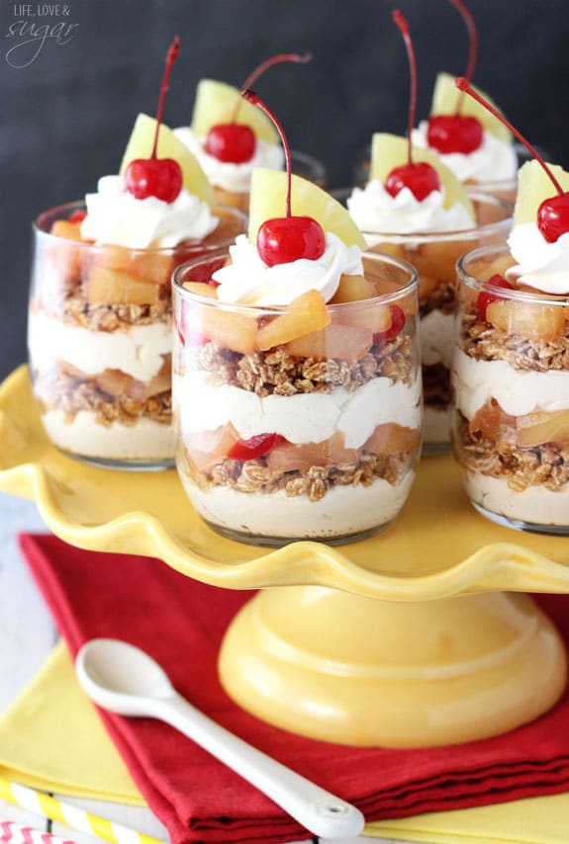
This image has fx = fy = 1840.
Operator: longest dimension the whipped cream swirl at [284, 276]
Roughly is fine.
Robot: About 4 centimetres, I think.
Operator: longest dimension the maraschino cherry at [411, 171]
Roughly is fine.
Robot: About 6 centimetres, I think.
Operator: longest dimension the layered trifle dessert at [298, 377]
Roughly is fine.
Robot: About 10 centimetres, I think.
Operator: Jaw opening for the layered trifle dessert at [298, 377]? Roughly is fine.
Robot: 7 centimetres, roughly.
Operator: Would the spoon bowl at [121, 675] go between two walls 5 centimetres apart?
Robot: yes
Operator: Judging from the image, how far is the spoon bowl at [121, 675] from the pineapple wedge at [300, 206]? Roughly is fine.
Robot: roughly 17 centimetres
